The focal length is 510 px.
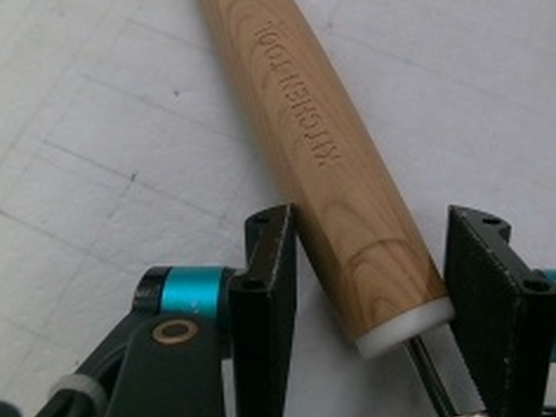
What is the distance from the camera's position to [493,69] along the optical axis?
13.3 cm

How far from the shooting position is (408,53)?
13.5 cm

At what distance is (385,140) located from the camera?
4.97 inches

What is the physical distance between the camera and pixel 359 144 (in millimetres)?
107

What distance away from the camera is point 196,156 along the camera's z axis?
0.126 meters

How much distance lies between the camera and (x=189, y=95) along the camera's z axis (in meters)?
0.132

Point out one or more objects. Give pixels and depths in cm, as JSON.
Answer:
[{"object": "handle", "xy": [319, 142], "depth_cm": 10.7}]

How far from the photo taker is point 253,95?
11.8cm

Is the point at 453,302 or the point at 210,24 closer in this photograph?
the point at 453,302

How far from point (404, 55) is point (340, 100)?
0.036m

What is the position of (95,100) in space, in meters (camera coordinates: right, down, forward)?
(-0.045, -0.027, 0.133)

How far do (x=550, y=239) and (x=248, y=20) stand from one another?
8.9 cm

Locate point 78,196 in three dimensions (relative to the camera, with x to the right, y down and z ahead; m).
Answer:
(-0.046, -0.003, 0.124)

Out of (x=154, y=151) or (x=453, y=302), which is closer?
(x=453, y=302)

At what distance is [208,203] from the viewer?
4.81 inches

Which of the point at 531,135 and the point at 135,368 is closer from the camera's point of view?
the point at 135,368

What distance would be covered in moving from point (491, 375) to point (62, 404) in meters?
0.059

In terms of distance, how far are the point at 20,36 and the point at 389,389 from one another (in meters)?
0.127
